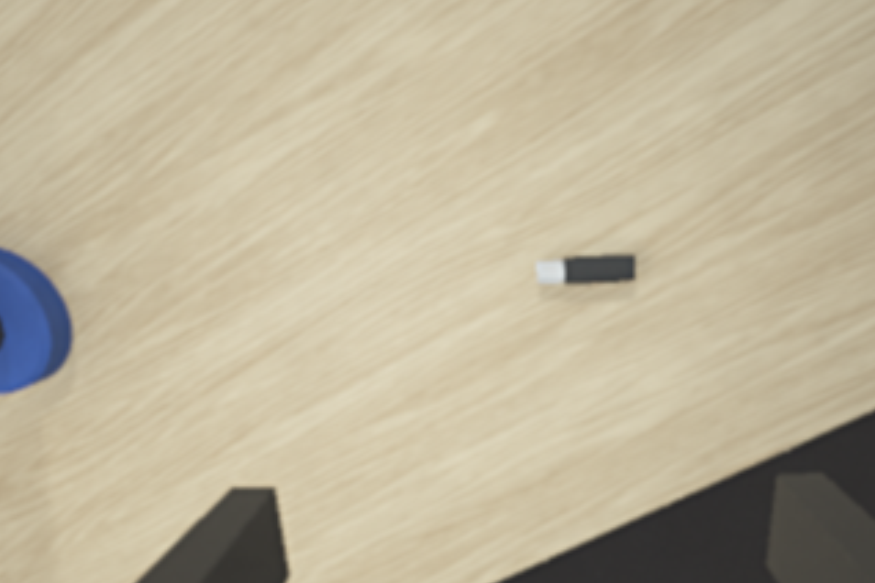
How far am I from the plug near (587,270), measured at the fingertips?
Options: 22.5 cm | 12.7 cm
22.5 cm

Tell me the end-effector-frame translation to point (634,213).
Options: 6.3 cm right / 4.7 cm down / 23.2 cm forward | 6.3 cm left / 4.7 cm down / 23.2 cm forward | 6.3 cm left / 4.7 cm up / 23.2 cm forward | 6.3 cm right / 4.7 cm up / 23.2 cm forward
6.3 cm right / 4.7 cm up / 23.2 cm forward

